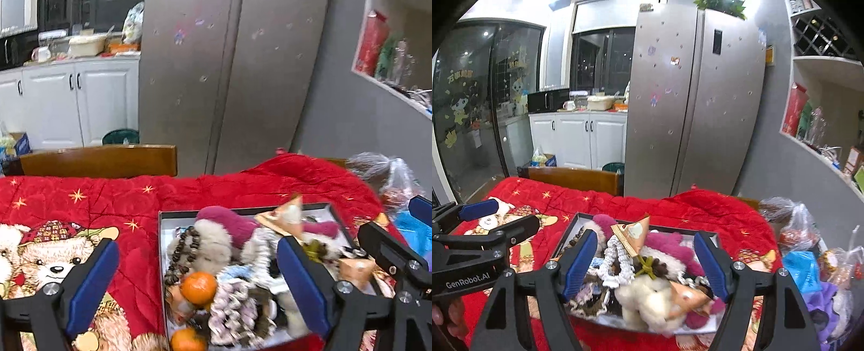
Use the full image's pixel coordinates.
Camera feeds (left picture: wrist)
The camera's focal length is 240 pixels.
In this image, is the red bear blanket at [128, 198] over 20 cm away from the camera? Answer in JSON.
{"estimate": true}

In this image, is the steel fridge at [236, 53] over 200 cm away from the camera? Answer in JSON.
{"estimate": false}

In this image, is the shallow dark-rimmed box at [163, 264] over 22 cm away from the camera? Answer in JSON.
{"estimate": true}

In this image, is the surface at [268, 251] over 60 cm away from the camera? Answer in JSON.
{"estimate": false}

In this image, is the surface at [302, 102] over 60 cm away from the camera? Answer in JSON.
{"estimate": true}

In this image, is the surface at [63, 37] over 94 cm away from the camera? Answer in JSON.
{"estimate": true}

